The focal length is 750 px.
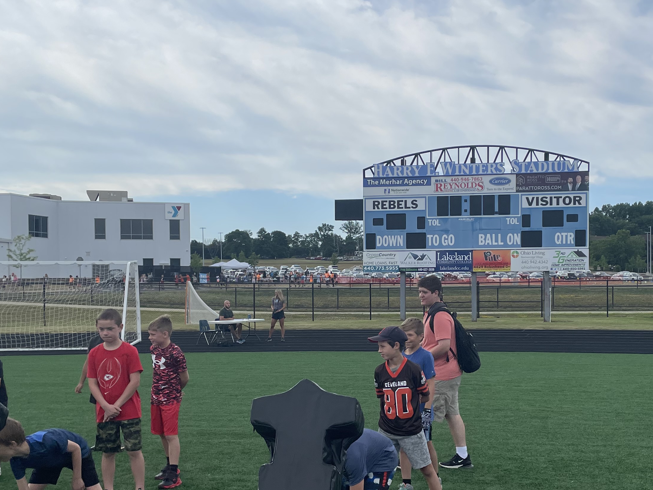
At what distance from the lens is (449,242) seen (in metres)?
31.5

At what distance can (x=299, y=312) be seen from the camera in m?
39.0

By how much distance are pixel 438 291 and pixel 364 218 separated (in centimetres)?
2542

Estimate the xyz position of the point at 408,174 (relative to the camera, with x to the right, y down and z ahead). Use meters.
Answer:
(3.54, -2.99, 32.08)

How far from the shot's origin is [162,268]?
72.4 metres

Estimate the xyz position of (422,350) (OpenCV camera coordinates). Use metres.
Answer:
(0.84, 0.92, 6.45)

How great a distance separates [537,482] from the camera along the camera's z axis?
6.98m

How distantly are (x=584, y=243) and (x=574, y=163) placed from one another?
3.33 m

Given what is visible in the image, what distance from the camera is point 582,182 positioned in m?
30.5

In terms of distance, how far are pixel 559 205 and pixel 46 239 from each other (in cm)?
6077

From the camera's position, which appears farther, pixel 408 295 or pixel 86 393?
pixel 408 295

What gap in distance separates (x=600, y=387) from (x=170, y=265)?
225 ft

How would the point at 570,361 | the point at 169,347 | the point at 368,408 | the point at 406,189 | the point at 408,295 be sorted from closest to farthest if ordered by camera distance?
the point at 169,347
the point at 368,408
the point at 570,361
the point at 406,189
the point at 408,295

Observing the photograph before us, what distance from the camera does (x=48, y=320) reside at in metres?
29.7

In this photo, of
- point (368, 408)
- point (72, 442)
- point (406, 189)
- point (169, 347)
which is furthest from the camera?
point (406, 189)

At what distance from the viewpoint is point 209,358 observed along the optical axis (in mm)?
20540

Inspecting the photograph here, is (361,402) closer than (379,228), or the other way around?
(361,402)

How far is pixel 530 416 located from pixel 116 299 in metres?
25.5

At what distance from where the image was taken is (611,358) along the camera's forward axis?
18.6m

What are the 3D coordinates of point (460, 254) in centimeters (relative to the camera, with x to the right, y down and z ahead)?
(566, 40, 3138)

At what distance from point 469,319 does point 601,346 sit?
11484 millimetres

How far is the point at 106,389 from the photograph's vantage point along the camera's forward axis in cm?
637

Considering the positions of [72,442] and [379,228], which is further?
[379,228]
